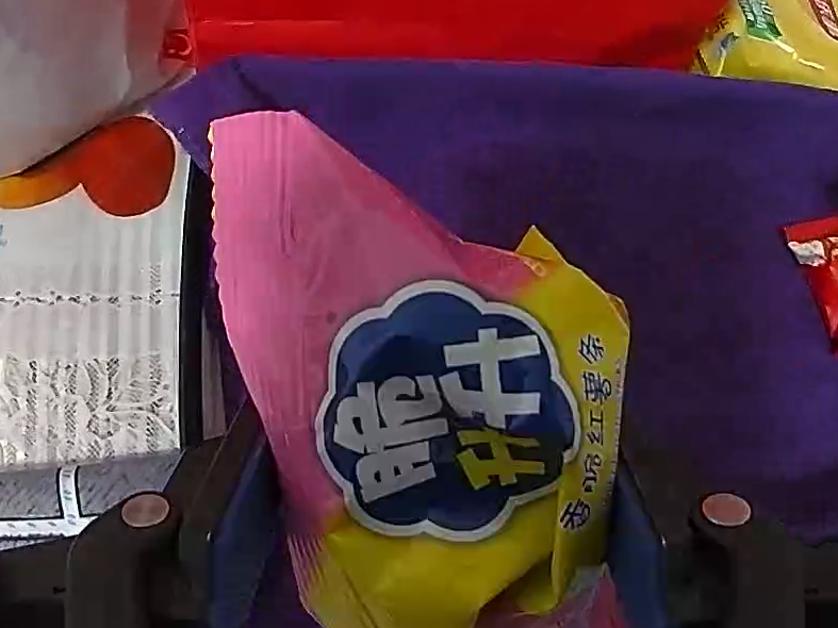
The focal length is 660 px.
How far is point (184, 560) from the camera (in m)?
0.068
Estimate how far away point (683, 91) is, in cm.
28.0
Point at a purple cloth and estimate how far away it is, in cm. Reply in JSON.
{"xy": [667, 182], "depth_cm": 28.0}
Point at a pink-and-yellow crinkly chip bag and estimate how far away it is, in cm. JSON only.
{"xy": [436, 383], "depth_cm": 8.3}
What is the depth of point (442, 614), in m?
0.078
